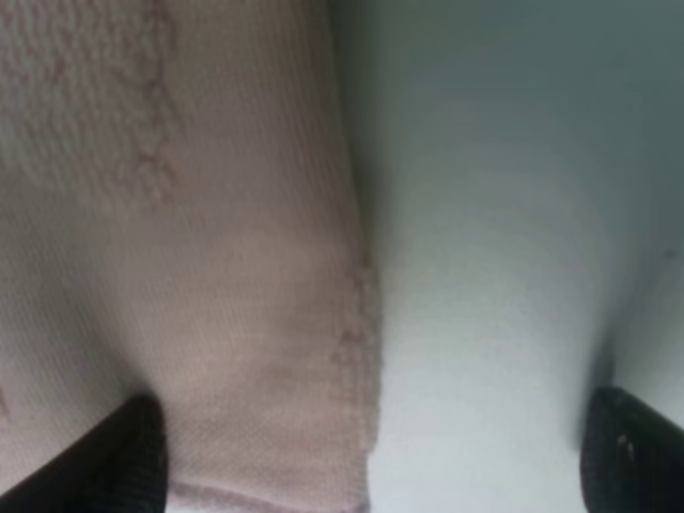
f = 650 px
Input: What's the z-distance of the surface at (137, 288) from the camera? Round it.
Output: Somewhere near 10 cm.
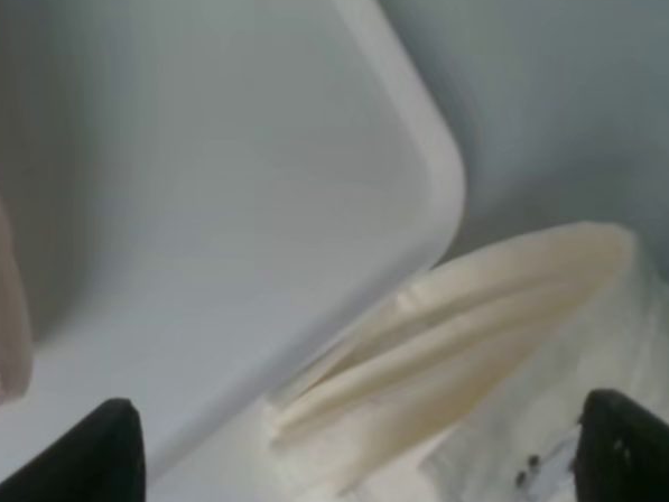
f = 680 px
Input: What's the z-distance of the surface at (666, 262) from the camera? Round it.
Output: Somewhere near 28 cm.
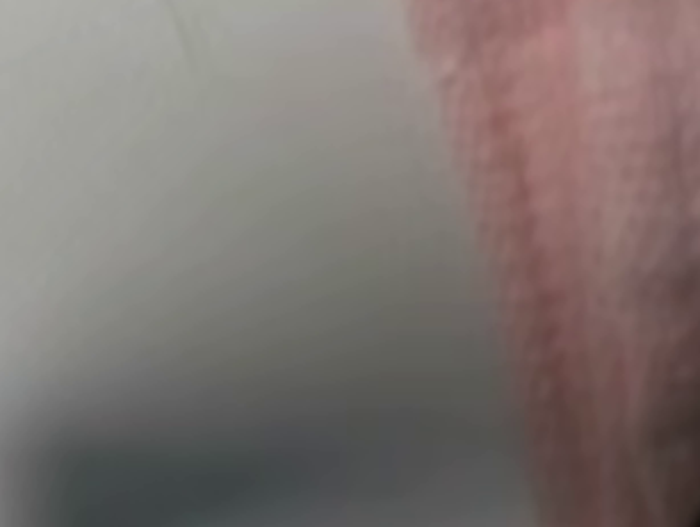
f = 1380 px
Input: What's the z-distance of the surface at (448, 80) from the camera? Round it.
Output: Somewhere near 10 cm.
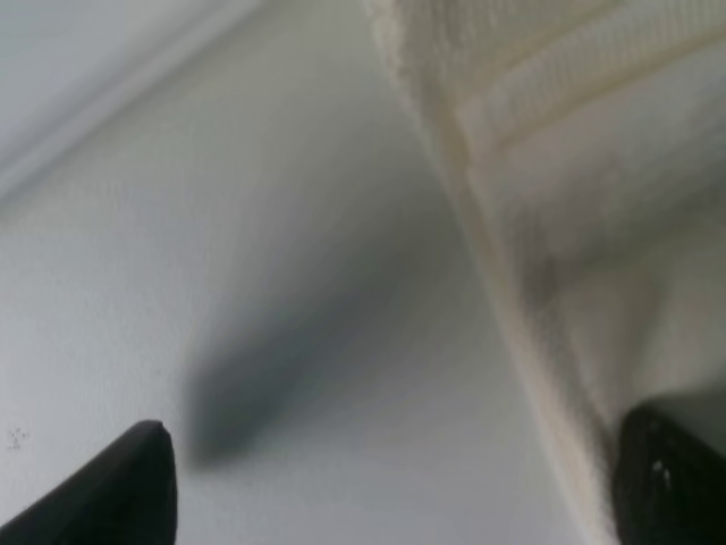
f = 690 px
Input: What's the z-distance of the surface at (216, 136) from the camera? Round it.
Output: Somewhere near 10 cm.
